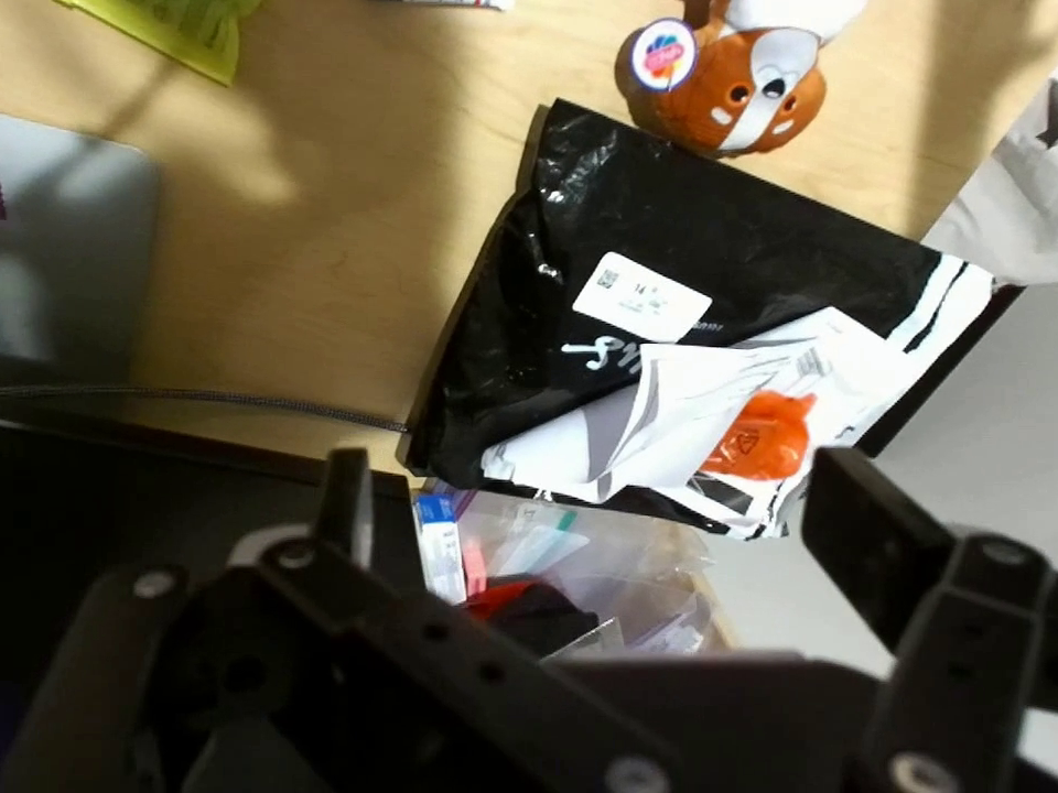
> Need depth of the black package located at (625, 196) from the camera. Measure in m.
0.505 meters.
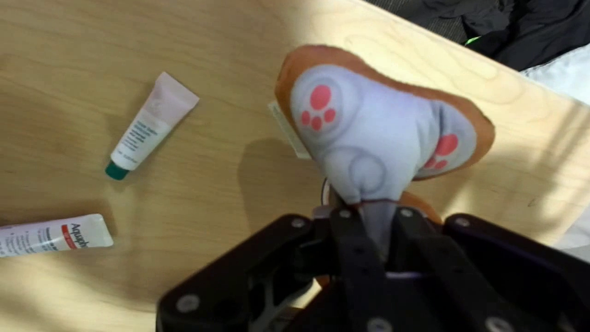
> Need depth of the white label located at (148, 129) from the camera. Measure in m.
0.197 meters.
